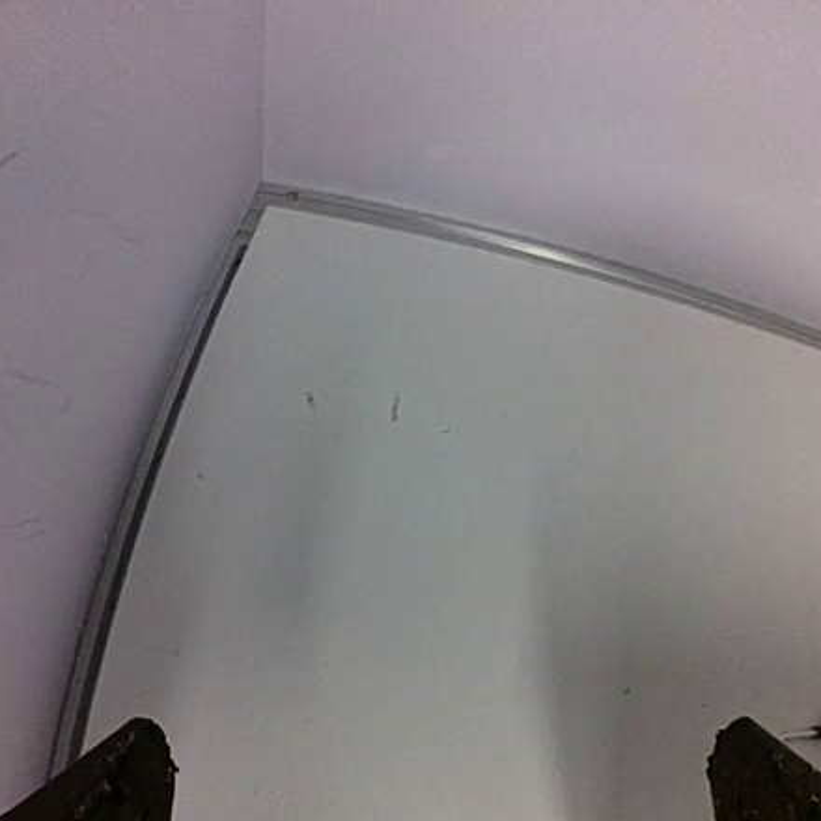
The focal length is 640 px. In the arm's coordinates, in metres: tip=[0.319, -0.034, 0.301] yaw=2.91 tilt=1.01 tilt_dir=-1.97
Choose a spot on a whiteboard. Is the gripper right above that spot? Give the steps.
Whiteboard: pixel (502, 523)
Where the gripper would land: (329, 774)
Error right in the image ≈ 0.109 m
Error up in the image ≈ 0.173 m
Image right, in the arm's axes = (cos(yaw), sin(yaw)) = (cos(2.91), sin(2.91)) = (-0.973, 0.230)
Image up, in the arm's axes = (-sin(yaw), cos(yaw)) = (-0.230, -0.973)
Move = error right * image right + error up * image up = 0.109 * (-0.973, 0.230) + 0.173 * (-0.230, -0.973) = (-0.146, -0.143) m
Target = tip + move = (0.319, -0.034) + (-0.146, -0.143) = (0.173, -0.177) m
Distance to move = sqrt((-0.146)^2 + (-0.143)^2) = 0.204 m
Lined up (within 0.02 m)? 0.204 >= 0.02, so no
